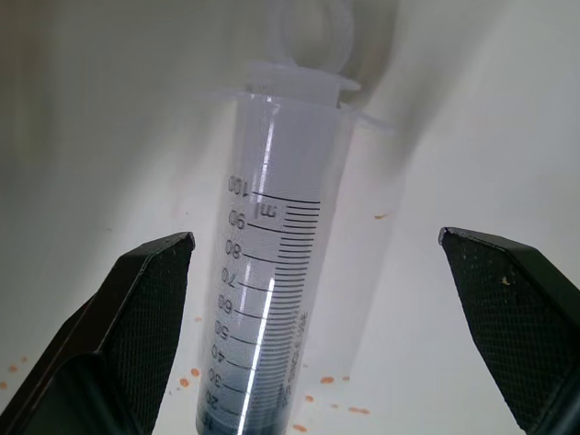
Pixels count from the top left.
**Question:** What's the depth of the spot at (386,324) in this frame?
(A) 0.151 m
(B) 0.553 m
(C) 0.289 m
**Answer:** (A) 0.151 m

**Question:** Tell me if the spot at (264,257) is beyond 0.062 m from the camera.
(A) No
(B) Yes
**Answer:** (B) Yes

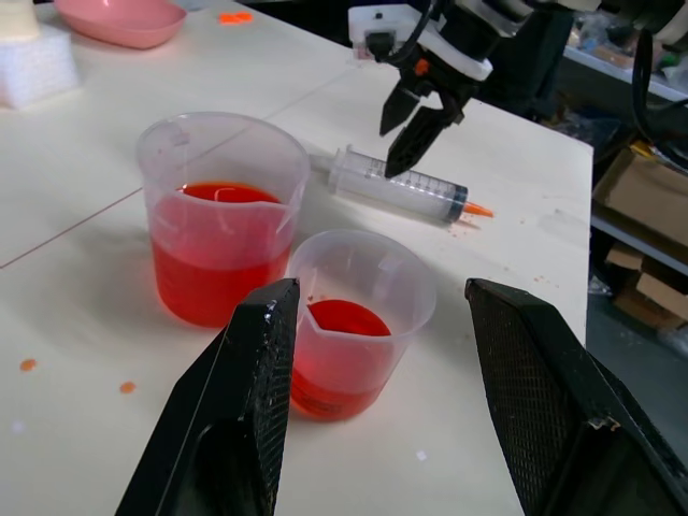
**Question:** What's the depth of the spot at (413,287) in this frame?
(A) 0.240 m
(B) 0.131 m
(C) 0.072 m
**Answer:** (A) 0.240 m

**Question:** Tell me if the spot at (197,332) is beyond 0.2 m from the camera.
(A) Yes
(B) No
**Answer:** (A) Yes

